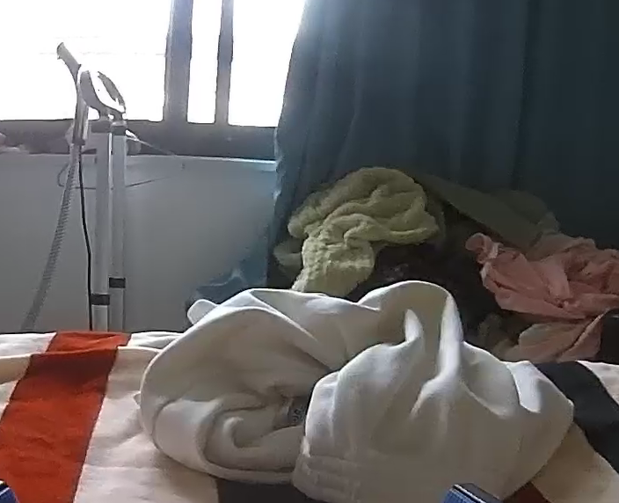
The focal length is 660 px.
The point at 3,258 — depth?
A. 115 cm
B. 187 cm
B
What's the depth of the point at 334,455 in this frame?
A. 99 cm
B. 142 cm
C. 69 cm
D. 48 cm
D
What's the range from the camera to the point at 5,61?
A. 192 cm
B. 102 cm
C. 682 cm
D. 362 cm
A
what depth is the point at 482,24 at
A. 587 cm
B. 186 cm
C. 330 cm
B
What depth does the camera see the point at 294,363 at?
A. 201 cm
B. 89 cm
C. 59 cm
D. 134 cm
C
